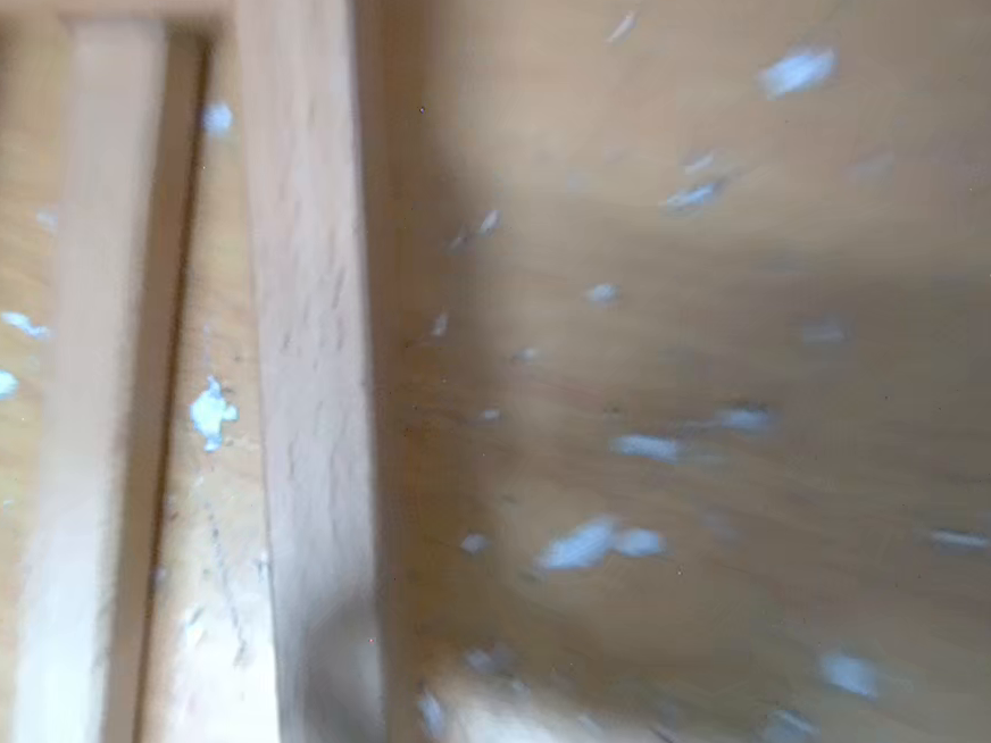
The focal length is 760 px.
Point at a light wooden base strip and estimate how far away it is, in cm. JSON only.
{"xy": [139, 68], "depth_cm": 14.6}
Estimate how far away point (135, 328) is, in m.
0.15
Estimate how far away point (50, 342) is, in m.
0.15
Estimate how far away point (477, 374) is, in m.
0.14
